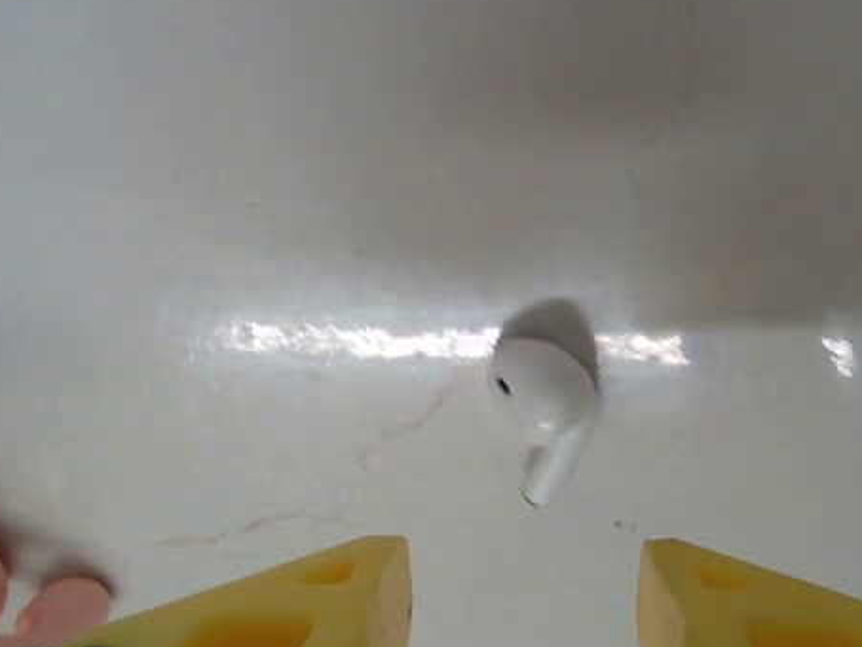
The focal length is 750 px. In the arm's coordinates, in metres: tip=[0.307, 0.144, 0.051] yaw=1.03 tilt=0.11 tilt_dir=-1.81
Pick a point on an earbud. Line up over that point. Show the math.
Earbud: pixel (545, 395)
Spot straight below the gripper: (544, 427)
Offset right in the image ≈ 0.001 m
Offset up in the image ≈ 0.005 m
Image right, in the arm's axes = (cos(yaw), sin(yaw)) = (cos(1.03), sin(1.03)) = (0.515, 0.857)
Image up, in the arm's axes = (-sin(yaw), cos(yaw)) = (-0.857, 0.515)
Move = offset right × image right + offset up × image up = 0.001 × (0.515, 0.857) + 0.005 × (-0.857, 0.515) = (-0.004, 0.003) m
Target = tip + move = (0.307, 0.144) + (-0.004, 0.003) = (0.303, 0.147) m
Distance to move = √((-0.004)² + 0.003²) = 0.005 m
Lined up before moving (within 0.02 m)? 0.005 < 0.02, so yes
